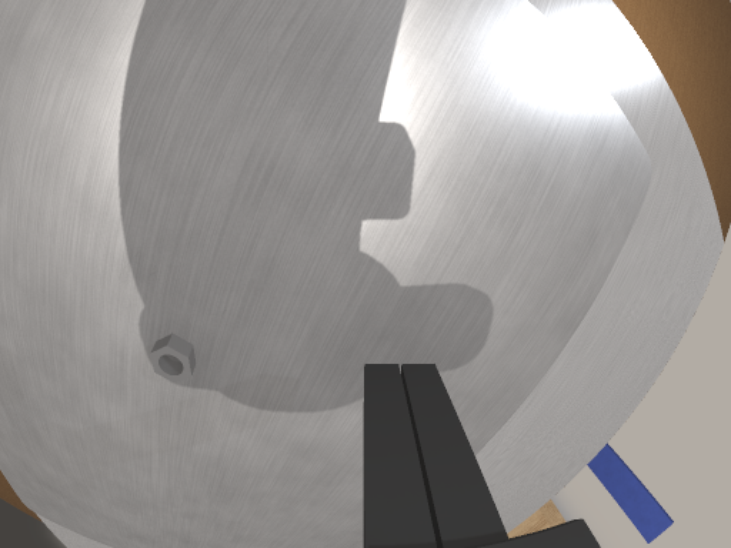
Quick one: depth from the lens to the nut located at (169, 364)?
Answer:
10.6 cm
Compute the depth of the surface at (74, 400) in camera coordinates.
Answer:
10.4 cm
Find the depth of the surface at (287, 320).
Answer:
11.3 cm
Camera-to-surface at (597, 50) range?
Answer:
9.4 cm
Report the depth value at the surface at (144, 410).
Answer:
11.5 cm
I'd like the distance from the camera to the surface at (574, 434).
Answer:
23.5 cm
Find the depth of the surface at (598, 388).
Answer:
20.8 cm
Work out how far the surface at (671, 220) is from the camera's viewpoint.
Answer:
15.3 cm
